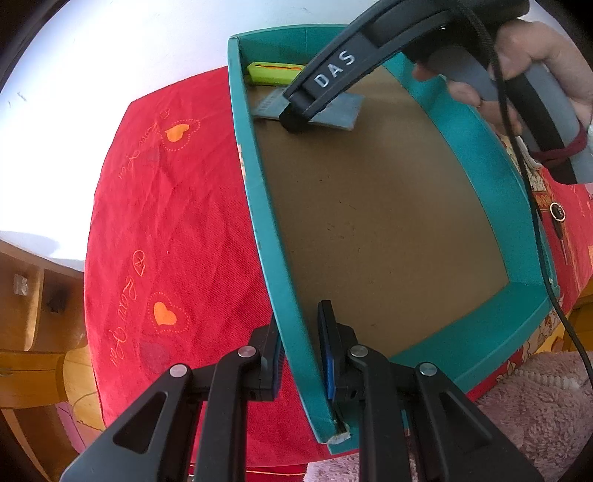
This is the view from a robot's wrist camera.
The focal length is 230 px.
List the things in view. There is a teal box holding a yellow-green object and a flat grey item, a red cloth with hearts, a hand holding a black gripper, a black cable, fuzzy pinkish fabric, wooden furniture and the camera's own black gripper jaws.
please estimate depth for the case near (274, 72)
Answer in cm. 17.0
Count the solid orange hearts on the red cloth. Two
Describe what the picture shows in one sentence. A gripper's black jaws straddle the edge of an open teal box with a brown bottom on a red cloth, while a hand holds another black gripper marked "DAS" over the box.
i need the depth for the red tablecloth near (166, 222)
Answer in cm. 14.8
